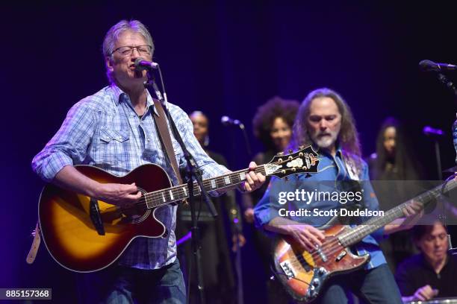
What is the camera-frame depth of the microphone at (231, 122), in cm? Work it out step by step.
Edges: (220, 118), (244, 126)
True span parallel to the image plane ≈ 29.4 cm
Apparent span = √((244 − 220)² + (126 − 118)²) = 25 px
Focal length ≈ 1270 px
Depth = focal length × true span / apparent span = 1270 × 29.4 / 25 = 1493.5 cm
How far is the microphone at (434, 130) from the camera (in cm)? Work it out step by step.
Edges: (422, 129), (444, 133)
True span parallel to the image plane ≈ 22.1 cm
Apparent span = √((444 − 422)² + (133 − 129)²) = 22 px
Depth = focal length × true span / apparent span = 1270 × 22.1 / 22 = 1275.8 cm
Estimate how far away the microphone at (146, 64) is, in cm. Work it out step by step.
Edges: (134, 62), (158, 67)
True span parallel to the image plane ≈ 14.4 cm
Apparent span = √((158 − 134)² + (67 − 62)²) = 25 px
Depth = focal length × true span / apparent span = 1270 × 14.4 / 25 = 731.5 cm
